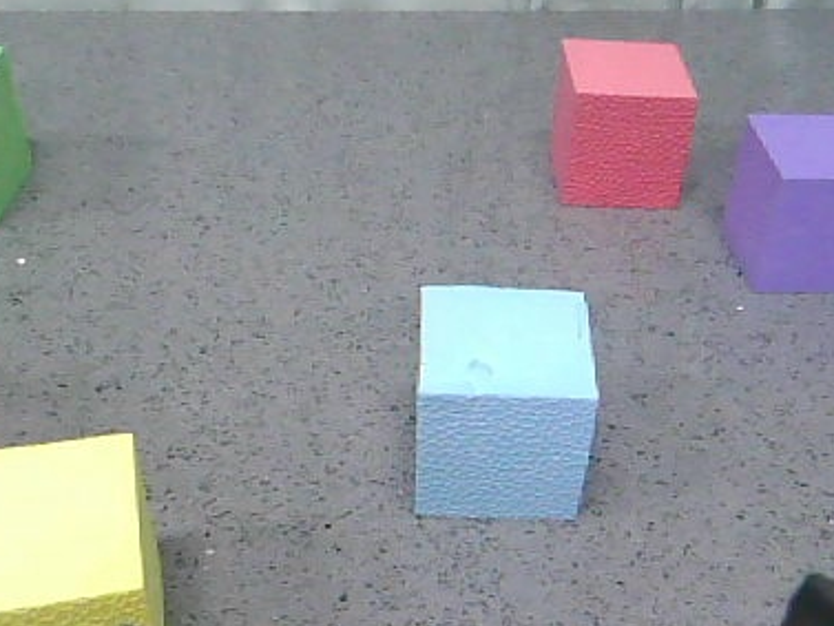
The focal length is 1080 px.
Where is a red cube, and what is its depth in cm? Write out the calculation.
Position in the image: (624, 96)
Edge pixels: (620, 207), (629, 43)
Apparent size = √((629 − 620)² + (207 − 43)²) = 164 px
True size ≈ 8.1 cm
Distance = focal length × true size / apparent size = 1080 × 8.1 / 164 = 53.3 cm
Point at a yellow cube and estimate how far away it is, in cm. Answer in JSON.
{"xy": [29, 556], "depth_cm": 28.7}
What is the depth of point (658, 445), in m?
0.428
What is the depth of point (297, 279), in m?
0.490
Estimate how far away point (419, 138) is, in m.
0.597
